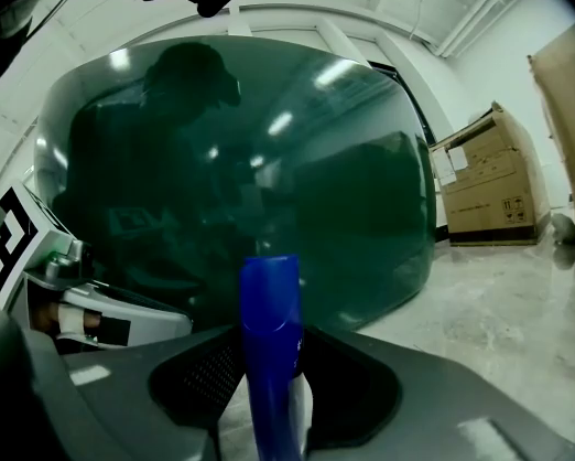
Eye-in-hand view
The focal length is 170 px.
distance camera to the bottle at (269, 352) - 70 mm.
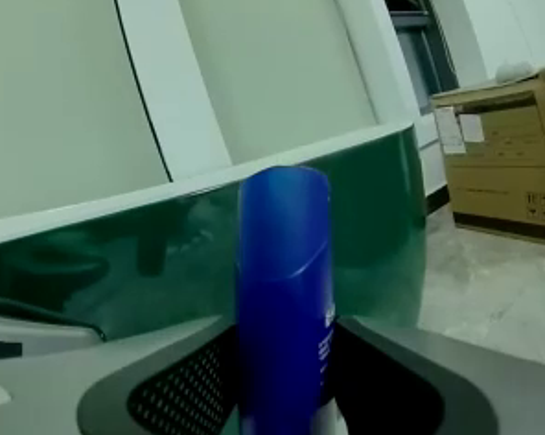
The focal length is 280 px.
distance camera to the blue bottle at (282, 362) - 81 mm.
